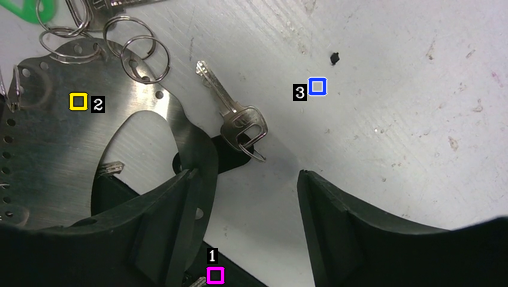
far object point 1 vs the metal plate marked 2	point 1
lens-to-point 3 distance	14.0 centimeters
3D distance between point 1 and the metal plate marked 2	14.2 centimeters
